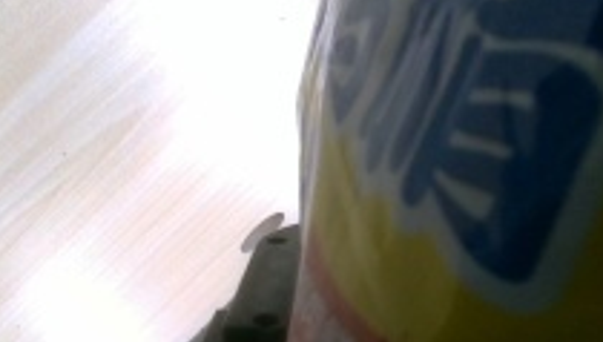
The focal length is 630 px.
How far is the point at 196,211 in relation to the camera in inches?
13.90

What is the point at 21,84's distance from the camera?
23.0cm

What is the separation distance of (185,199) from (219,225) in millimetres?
45

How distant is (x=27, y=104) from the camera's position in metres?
0.237

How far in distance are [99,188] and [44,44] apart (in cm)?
8.1

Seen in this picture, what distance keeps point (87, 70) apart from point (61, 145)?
0.115 ft

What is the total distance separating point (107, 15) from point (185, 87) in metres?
0.055

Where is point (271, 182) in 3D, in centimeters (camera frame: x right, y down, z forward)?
(-1.7, 0.8, 38.3)

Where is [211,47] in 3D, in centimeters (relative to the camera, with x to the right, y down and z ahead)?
(-3.7, -5.2, 27.5)

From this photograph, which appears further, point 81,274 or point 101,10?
point 81,274

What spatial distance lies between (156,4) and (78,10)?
0.097 feet

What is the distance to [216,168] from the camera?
1.108 feet

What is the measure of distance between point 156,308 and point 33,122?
7.51 inches

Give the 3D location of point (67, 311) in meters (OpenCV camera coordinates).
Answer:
(-0.125, 0.076, 0.341)

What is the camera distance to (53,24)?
223mm

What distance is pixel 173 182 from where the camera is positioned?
1.059 feet

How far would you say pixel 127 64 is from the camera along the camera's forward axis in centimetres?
25.3

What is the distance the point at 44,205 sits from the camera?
275mm

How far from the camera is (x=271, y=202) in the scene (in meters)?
0.400
